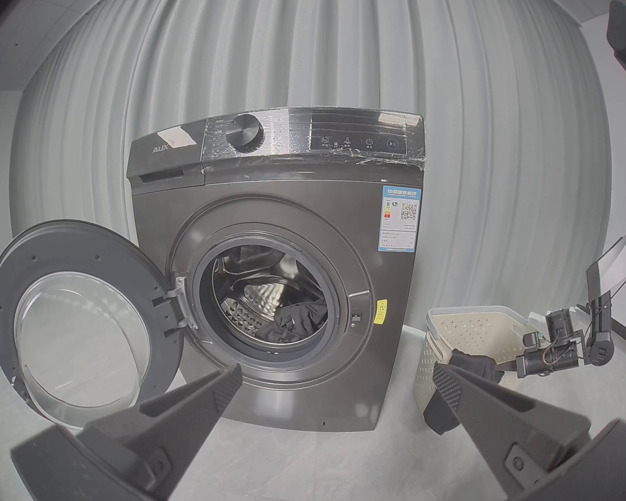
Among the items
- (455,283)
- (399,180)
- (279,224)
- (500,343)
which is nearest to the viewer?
(399,180)

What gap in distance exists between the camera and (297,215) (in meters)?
0.347

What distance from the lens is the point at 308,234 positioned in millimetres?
356

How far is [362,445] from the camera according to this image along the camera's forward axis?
17.69 inches

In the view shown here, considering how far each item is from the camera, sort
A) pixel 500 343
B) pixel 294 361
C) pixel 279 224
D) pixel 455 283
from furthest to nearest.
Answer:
pixel 455 283 → pixel 500 343 → pixel 294 361 → pixel 279 224

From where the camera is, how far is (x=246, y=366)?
1.475 ft

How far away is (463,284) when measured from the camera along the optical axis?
888 mm

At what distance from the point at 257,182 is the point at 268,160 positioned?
40mm

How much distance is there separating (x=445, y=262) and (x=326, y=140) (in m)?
0.871

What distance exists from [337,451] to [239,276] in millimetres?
672

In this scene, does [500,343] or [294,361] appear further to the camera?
[500,343]

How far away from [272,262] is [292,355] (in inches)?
12.60

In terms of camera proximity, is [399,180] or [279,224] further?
[279,224]

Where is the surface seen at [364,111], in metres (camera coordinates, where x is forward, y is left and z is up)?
(0.288, -0.078, 0.227)

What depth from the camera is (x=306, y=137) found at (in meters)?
0.301

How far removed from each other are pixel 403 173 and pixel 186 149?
1.246 feet

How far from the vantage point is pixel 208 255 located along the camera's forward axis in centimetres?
38.3

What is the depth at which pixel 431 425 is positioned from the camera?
380mm

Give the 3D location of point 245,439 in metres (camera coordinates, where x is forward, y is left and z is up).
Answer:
(0.476, 0.232, -0.591)

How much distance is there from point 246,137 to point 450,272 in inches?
41.50

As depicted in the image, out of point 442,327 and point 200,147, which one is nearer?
point 200,147

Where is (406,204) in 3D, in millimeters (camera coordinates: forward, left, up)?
(313, -154, 79)

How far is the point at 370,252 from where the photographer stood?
0.342m
